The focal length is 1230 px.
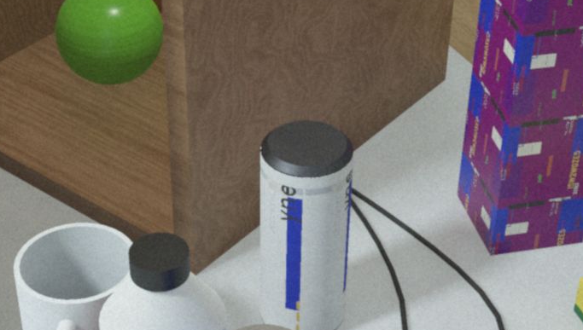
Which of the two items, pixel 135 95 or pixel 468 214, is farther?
pixel 135 95

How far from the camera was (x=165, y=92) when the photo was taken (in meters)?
0.95

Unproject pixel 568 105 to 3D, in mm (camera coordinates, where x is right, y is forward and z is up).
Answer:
(171, 761, 37)

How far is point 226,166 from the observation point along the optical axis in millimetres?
783

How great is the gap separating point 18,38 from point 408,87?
0.32 metres

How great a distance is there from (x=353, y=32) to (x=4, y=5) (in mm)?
294

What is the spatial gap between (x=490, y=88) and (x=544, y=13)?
82 mm

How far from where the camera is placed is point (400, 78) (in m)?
0.93

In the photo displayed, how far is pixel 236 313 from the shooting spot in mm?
776

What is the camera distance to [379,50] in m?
0.89

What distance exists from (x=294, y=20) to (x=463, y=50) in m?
1.57

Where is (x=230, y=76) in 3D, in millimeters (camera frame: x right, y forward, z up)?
(-37, 746, 54)

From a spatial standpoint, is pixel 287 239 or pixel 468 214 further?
pixel 468 214

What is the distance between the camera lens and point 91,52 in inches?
35.82

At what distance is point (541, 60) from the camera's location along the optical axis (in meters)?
0.74

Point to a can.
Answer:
[305,226]

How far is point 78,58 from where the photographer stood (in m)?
0.92
